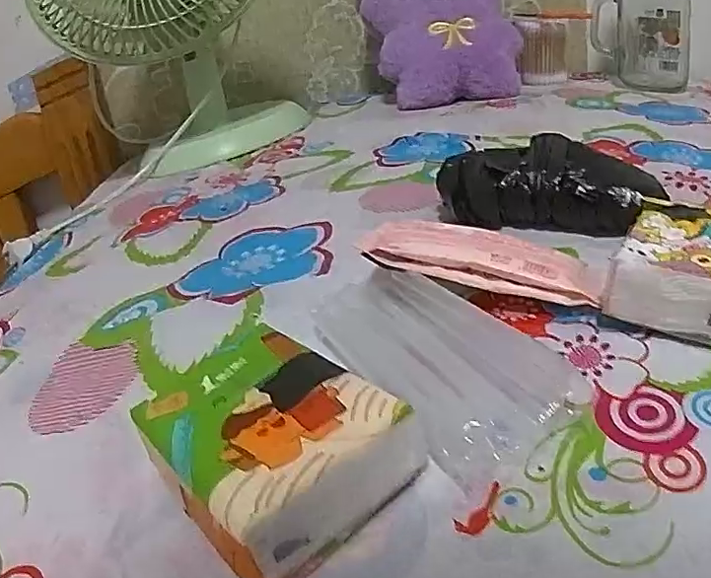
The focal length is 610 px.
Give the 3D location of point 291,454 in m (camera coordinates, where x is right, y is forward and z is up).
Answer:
(-0.015, 0.137, -0.037)

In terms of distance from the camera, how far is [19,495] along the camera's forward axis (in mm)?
189

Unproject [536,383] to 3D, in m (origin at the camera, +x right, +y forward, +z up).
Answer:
(0.055, 0.178, -0.028)

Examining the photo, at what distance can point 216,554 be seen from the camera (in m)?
0.146

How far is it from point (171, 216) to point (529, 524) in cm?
35.0

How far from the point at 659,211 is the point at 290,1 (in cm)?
56.1

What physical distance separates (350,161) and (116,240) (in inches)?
6.77

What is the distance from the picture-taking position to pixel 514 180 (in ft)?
0.892

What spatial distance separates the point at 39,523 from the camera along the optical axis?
0.174 meters

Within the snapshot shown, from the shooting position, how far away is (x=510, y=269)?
8.23 inches

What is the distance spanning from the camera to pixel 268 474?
0.133 m

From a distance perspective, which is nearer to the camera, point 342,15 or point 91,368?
point 91,368

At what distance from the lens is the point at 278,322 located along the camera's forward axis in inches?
9.66

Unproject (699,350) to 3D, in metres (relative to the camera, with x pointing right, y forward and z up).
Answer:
(0.112, 0.176, -0.016)

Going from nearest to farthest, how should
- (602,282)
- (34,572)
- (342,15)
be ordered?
(34,572)
(602,282)
(342,15)

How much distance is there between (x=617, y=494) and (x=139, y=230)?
1.189 feet

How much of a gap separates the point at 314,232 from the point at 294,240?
0.011 m

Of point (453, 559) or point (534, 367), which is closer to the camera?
point (453, 559)

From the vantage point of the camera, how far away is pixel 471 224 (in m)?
0.288

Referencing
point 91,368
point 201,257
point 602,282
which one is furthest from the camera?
point 201,257

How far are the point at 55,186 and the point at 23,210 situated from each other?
0.053m

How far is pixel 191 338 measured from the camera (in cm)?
25.1

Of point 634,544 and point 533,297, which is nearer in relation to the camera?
point 634,544
